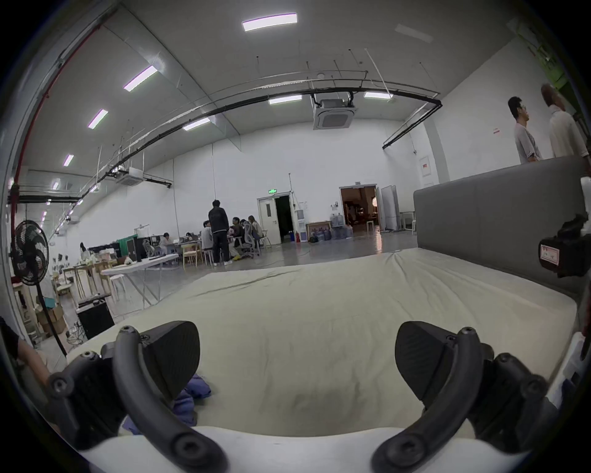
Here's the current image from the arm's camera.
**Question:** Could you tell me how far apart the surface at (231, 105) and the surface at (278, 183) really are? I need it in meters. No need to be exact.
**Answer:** roughly 4.1 m

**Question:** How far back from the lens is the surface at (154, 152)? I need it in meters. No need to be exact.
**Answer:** Approximately 5.8 m.

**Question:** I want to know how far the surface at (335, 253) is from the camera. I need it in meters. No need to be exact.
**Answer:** It's about 4.2 m away.

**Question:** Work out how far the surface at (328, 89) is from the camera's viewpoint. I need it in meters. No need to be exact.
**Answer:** It's roughly 2.9 m from the lens.

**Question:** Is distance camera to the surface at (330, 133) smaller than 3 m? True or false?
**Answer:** false

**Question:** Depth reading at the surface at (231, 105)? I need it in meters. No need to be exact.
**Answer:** I'd say 3.0 m.

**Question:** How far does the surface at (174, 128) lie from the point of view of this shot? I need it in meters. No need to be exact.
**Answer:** Somewhere near 3.2 m.

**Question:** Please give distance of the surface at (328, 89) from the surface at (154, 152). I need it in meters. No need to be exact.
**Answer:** I'd say 7.9 m.

